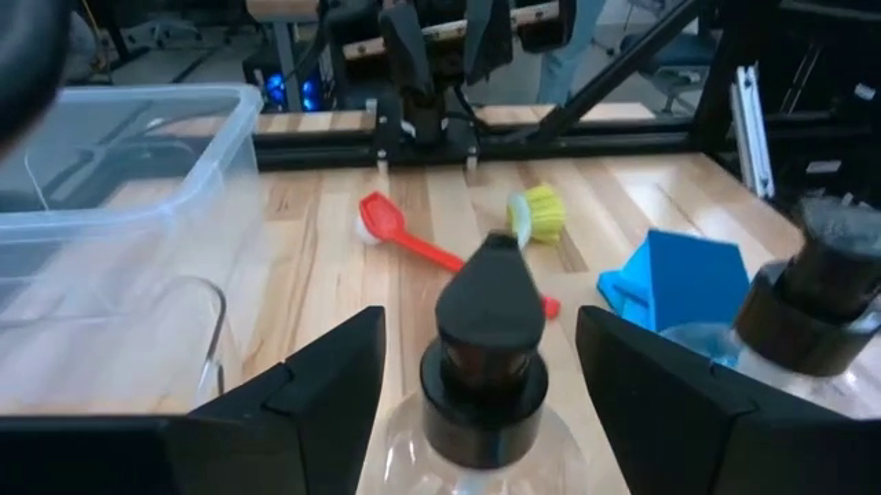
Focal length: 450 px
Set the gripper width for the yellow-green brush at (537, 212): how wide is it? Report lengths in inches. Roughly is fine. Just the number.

2

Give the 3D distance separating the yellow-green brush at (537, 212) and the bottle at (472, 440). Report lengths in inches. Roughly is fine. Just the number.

13

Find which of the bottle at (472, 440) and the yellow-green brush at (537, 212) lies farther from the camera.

yellow-green brush

